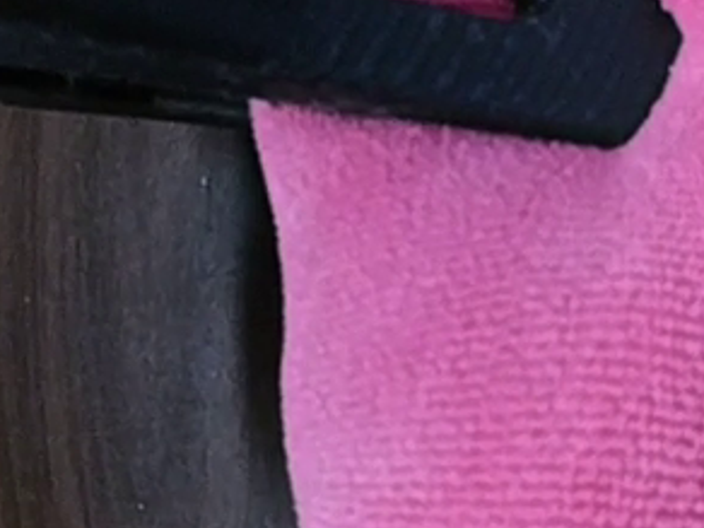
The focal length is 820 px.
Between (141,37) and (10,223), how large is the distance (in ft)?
0.448

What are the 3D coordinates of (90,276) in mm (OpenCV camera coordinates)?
(-54, 3, 164)

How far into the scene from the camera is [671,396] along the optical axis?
63 mm

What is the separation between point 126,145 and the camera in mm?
161

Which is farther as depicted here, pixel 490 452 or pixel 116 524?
pixel 116 524

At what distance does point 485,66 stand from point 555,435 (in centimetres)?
3.3

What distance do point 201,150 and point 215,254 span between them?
20mm

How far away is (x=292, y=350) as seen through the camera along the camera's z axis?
0.267ft

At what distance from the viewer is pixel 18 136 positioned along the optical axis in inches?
7.32

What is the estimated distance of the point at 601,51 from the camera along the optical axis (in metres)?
0.073

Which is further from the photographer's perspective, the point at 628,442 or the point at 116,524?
the point at 116,524

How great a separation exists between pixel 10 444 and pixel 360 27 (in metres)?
0.149

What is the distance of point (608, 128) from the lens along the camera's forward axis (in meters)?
0.074

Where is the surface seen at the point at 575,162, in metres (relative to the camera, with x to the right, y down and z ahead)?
(0.021, -0.009, 0.074)

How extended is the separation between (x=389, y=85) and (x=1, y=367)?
147 millimetres

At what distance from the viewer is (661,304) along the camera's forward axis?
65 millimetres

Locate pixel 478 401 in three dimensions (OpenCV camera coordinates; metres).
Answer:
(0.011, 0.012, 0.068)

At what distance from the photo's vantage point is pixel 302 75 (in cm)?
6.8

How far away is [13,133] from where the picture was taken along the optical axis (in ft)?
0.615

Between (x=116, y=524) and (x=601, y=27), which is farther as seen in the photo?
(x=116, y=524)
